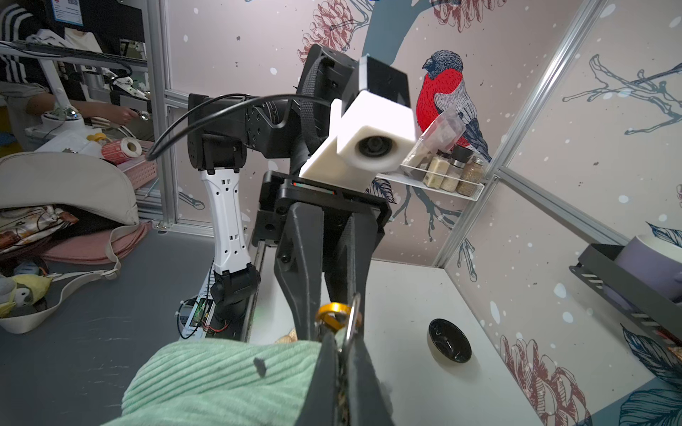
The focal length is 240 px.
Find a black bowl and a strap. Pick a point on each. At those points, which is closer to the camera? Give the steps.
Black bowl: at (446, 336), depth ≈ 66.7 cm
Strap: at (91, 276), depth ≈ 53.3 cm
Depths: 53.3 < 66.7
Closer to the camera: strap
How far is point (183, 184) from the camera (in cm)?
74.5
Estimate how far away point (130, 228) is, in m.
0.653
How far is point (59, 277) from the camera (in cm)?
50.8
